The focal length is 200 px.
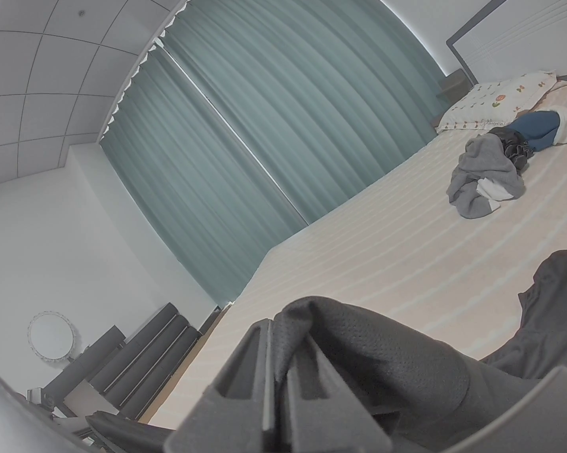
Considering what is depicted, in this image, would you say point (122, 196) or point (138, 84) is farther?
point (122, 196)

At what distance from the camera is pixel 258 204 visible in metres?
1.874

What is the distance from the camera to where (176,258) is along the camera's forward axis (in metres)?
2.417

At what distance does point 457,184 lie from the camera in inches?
18.77

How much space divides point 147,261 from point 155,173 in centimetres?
103.3

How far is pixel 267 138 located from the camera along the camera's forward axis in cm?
163.0

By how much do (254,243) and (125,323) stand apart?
167.7 centimetres

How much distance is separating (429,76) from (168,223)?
9.773ft

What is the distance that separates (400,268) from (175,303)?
2.402 metres

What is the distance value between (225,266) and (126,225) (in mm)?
1297

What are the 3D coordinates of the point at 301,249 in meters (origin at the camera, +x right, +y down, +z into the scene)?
(0.102, 0.130, 1.155)

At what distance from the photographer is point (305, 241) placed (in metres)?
1.222

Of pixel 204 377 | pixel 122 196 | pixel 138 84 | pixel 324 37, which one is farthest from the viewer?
pixel 122 196

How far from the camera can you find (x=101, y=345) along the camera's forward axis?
49.52 inches

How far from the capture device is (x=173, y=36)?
1.393 meters

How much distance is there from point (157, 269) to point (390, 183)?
245.9cm

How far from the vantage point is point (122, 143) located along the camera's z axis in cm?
199.2

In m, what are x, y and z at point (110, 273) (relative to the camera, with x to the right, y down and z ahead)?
(-1.945, 0.557, 1.831)

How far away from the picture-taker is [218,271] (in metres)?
2.315

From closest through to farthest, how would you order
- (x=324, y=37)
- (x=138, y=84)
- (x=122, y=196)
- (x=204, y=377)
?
(x=204, y=377)
(x=324, y=37)
(x=138, y=84)
(x=122, y=196)

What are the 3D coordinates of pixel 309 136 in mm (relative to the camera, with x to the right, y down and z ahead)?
(211, -721, 1552)

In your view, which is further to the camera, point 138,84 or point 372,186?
point 138,84

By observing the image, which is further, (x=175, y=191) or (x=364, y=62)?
(x=175, y=191)
